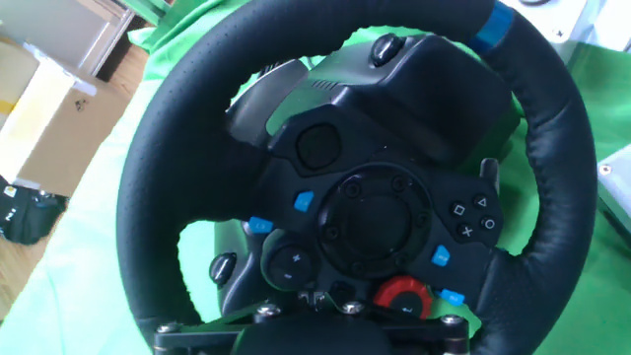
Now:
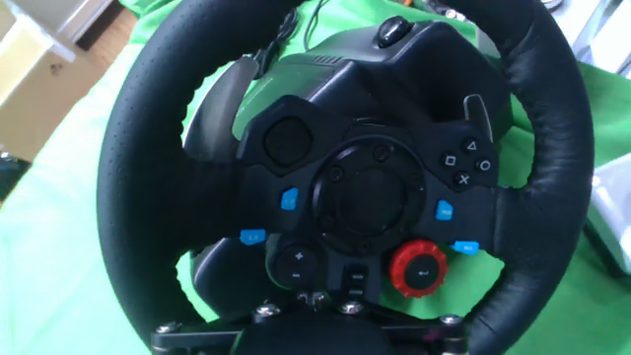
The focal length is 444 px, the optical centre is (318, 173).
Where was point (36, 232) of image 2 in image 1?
[73, 277]
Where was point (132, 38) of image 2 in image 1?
[146, 73]
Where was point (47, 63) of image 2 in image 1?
[72, 100]
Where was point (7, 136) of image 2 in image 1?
[43, 175]
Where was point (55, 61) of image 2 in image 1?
[79, 97]
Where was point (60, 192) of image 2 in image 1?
[91, 236]
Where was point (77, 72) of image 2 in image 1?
[100, 105]
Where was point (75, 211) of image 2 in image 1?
[107, 254]
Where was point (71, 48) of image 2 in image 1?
[92, 82]
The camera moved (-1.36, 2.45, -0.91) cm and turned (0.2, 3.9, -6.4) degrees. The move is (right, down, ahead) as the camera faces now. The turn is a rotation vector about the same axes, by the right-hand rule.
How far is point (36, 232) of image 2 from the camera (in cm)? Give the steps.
Same point in image 1: (73, 277)
Lens distortion: small
Without the rotation = (73, 277) rotated by (-0.2, -3.9, 6.4) degrees = (21, 252)
Parallax in y = 252 - 232 = 20 px
Pixels from centre = 252 - 173 = 79 px
Depth = (focal length * move down - pixels from centre * move ahead) / parallax = (444 * 2.45 - 79 * (-0.91)) / 20 = (1087.8 - (-71.89)) / 20 = 1159.69 / 20 = 58.0 cm
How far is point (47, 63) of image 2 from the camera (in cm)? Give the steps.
Same point in image 1: (72, 100)
Lens distortion: small
Without the rotation = (72, 100) rotated by (-0.2, -3.9, 6.4) degrees = (41, 69)
Parallax in x = 41 - 47 = -6 px, too small to triangulate
Depth by eye: about 151.4 cm
